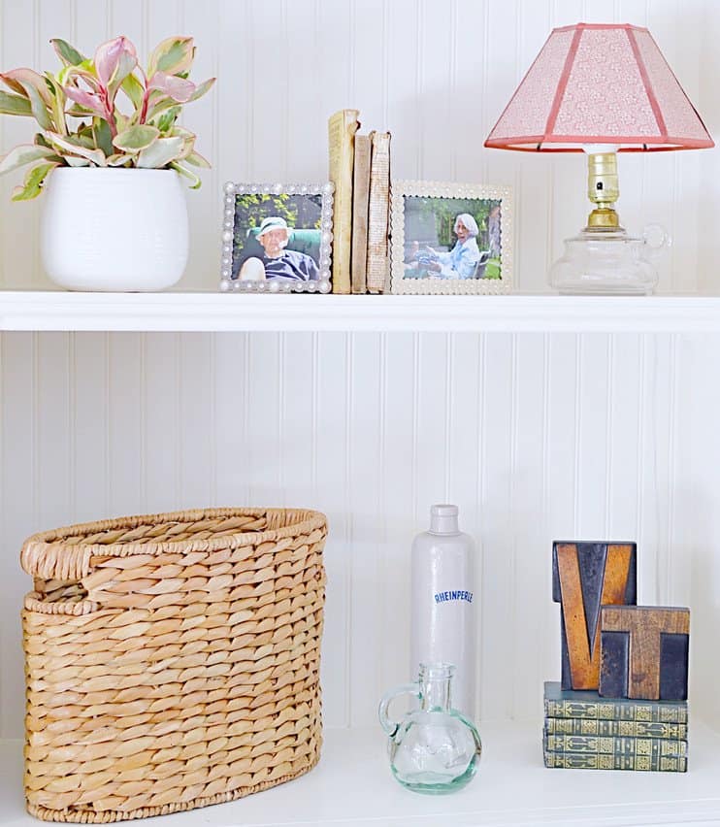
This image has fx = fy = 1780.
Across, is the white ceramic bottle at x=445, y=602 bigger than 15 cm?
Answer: No
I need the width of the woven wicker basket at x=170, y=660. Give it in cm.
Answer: About 38.4 cm
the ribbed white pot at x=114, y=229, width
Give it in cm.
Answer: About 15.3 cm
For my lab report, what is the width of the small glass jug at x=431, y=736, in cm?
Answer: About 10.0 cm
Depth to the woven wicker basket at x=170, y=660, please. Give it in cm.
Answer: About 191.7 cm
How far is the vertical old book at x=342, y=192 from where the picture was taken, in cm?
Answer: About 197.0 cm
